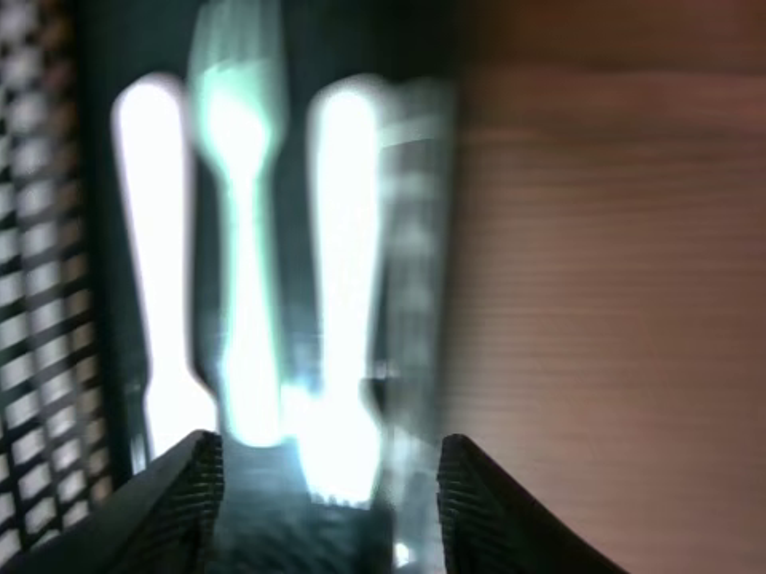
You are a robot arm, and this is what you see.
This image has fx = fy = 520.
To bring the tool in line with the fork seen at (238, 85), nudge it left.
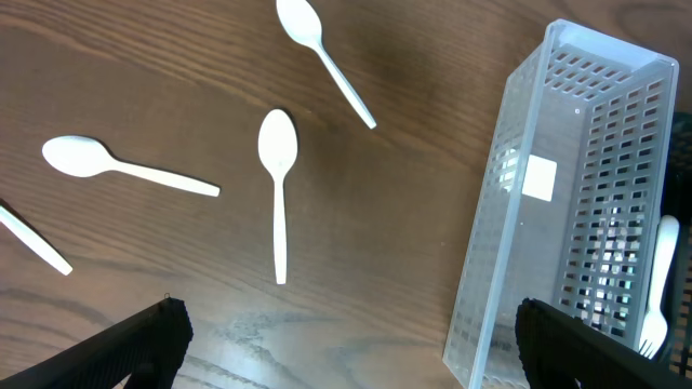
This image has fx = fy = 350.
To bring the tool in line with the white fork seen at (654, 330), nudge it right.
